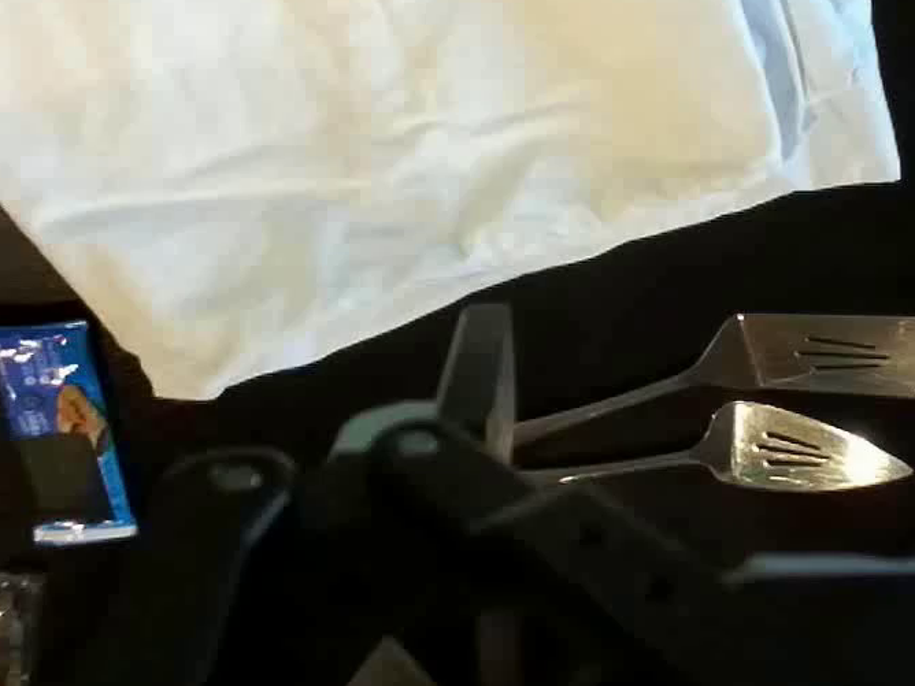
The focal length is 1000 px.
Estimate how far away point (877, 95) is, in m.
0.443
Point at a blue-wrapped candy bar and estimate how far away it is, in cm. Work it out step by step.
Location: (45, 373)
Endpoints: (17, 441), (107, 419)
Apparent span = sqrt((107 - 17)^2 + (441 - 419)^2) = 93 px
True span: about 4.8 cm
Depth = focal length * true span / apparent span = 1000 * 4.8 / 93 = 51.6 cm
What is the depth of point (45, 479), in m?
0.511
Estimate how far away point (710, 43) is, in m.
0.417
